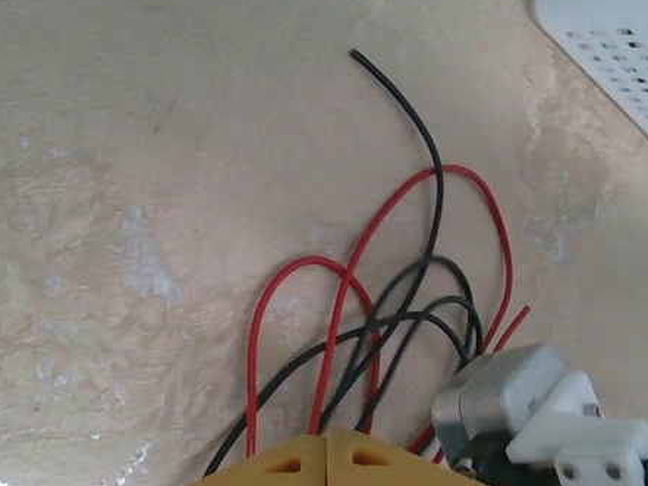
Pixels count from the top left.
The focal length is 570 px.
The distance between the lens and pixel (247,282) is 20.8 centimeters.
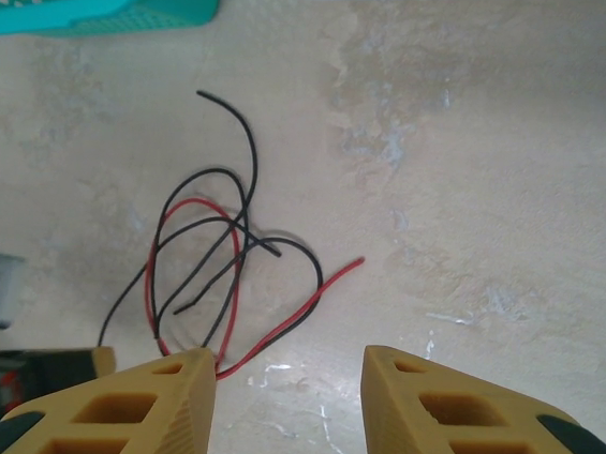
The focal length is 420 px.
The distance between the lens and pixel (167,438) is 6.3 centimeters.
